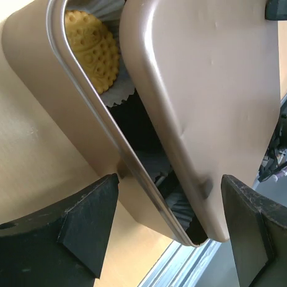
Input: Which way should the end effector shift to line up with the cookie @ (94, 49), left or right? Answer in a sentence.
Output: To reach the cookie @ (94, 49), the hand has to go left.
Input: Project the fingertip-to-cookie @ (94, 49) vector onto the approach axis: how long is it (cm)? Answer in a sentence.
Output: The axial distance from the jaws to the cookie @ (94, 49) is 5.6 centimeters.
